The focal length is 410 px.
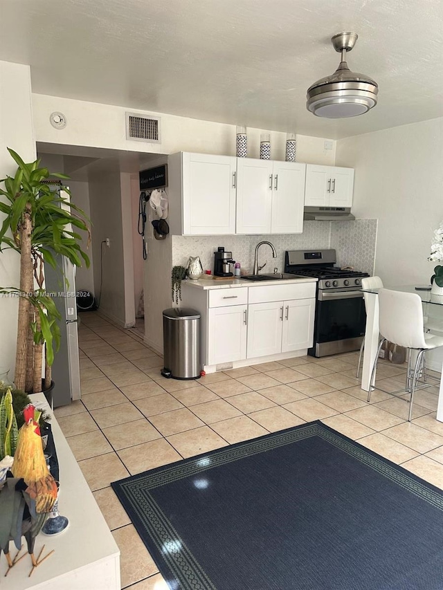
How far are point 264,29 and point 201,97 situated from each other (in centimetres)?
128

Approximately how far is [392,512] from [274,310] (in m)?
2.41

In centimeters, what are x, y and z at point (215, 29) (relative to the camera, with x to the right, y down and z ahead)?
(-3, -148, 227)

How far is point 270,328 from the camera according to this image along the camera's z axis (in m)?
4.36

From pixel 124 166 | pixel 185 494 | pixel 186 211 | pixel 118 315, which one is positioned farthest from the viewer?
pixel 118 315

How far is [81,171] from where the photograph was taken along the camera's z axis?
6.03 meters

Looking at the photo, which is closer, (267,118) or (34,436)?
(34,436)

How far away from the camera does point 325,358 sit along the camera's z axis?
15.4 ft

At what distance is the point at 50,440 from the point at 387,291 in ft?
8.63

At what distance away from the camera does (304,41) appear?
7.93ft

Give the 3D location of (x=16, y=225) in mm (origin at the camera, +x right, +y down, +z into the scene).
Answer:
(-1287, -435, 2572)

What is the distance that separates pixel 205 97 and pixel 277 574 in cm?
339

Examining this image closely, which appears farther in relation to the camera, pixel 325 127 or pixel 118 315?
pixel 118 315

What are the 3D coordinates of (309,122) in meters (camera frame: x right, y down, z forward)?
(0.92, -1.82, 4.29)

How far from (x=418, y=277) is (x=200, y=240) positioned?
240 centimetres

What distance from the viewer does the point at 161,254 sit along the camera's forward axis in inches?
181

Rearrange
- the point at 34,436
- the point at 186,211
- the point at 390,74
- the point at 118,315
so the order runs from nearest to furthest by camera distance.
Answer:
the point at 34,436 < the point at 390,74 < the point at 186,211 < the point at 118,315

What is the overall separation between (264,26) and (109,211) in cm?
422

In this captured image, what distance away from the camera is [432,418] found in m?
3.26

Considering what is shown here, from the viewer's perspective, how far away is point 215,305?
3.97 meters

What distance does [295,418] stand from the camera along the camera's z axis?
3213mm

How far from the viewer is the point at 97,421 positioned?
10.2 ft
